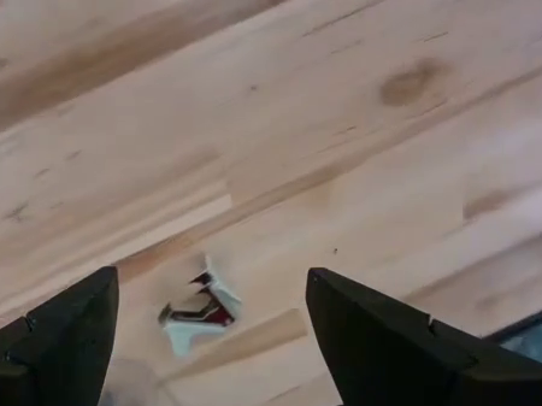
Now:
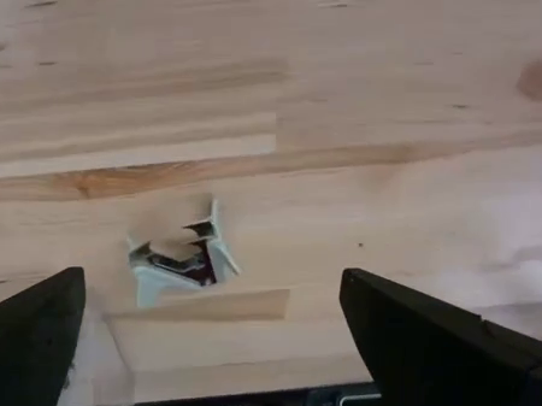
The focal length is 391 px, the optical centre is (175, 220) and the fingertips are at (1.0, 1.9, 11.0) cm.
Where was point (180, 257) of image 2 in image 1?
[198, 308]
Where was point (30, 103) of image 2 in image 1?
[52, 234]
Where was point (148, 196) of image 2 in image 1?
[156, 270]
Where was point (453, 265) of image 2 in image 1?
[417, 241]
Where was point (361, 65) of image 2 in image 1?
[267, 129]
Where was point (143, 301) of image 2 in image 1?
[180, 352]
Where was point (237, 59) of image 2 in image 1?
[182, 156]
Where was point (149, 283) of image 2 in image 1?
[179, 336]
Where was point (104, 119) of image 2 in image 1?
[104, 228]
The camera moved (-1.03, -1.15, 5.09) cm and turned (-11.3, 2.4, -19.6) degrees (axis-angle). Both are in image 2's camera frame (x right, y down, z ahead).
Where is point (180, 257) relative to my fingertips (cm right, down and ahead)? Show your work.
In image 1: (198, 308)
Lens distortion: small
Corrected for the turn = (198, 308) rotated by (11.3, -2.4, 19.6) degrees = (164, 231)
Parallax in y = 231 - 257 = -26 px
Pixels from centre = 231 - 220 = 11 px
Depth = (focal length × move down - pixels from centre × move ahead) / parallax = (391 × (-1.15) - 11 × 5.09) / (-26) = (-449.65 - 55.99) / (-26) = -505.64 / (-26) = 19.4 cm
Right of the camera = (x - centre x) × depth / focal length = (180 - 175) × 19.4 / 391 = 0.2 cm
Down from the camera = (y - centre y) × depth / focal length = (257 - 220) × 19.4 / 391 = 1.8 cm
Offset = (right, down, depth) - fingertips = (0.2, 1.8, 19.4) - (1.0, 1.9, 11.0) = (-0.8, -0.1, 8.4) cm
Between the fingers? no
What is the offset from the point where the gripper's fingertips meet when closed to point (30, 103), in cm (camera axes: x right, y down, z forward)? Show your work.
In image 1: (52, 234)
Lens distortion: small
Corrected for the turn = (52, 234) rotated by (11.3, -2.4, 19.6) degrees = (47, 111)
Parallax in x = 47 - 30 = 17 px
Pixels from centre = 47 - 175 = -128 px
Depth = (focal length × move right - pixels from centre × move ahead) / parallax = (391 × (-1.03) - (-128) × 5.09) / 17 = (-402.73 - (-651.52)) / 17 = 248.79 / 17 = 14.6 cm
Right of the camera = (x - centre x) × depth / focal length = (30 - 175) × 14.6 / 391 = -5.4 cm
Down from the camera = (y - centre y) × depth / focal length = (103 - 220) × 14.6 / 391 = -4.4 cm
Offset = (right, down, depth) - fingertips = (-5.4, -4.4, 14.6) - (1.0, 1.9, 11.0) = (-6.4, -6.3, 3.6) cm
Between the fingers? no
